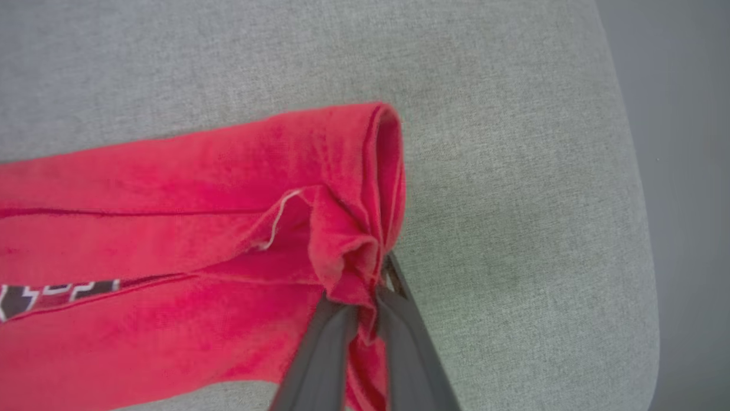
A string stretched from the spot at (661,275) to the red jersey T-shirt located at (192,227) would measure 0.246 m.
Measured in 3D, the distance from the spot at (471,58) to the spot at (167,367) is 0.219 m.
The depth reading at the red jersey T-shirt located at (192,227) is 0.137 m.
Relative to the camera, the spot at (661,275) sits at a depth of 0.153 m.
